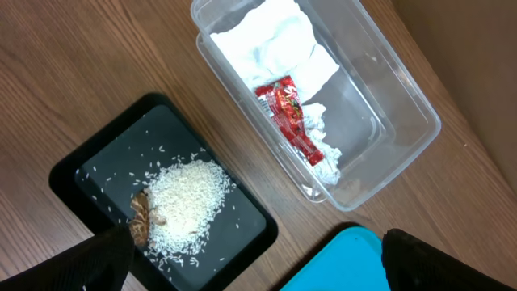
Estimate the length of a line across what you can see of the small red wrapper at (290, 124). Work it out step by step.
Physical span ≈ 11.5 cm
Opposite edges: (272, 83), (304, 156)
Apparent span = √((304 − 272)² + (156 − 83)²) = 80 px
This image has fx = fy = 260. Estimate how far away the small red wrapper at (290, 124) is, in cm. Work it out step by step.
Distance from the camera = focal length × physical span ÷ apparent span = 260 × 11.5 ÷ 80 = 37.4 cm
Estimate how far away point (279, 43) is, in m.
0.39
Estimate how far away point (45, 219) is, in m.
0.36
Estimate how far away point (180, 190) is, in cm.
38.5
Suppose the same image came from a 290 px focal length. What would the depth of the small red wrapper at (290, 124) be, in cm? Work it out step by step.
Distance from the camera = focal length × physical span ÷ apparent span = 290 × 11.5 ÷ 80 = 41.7 cm
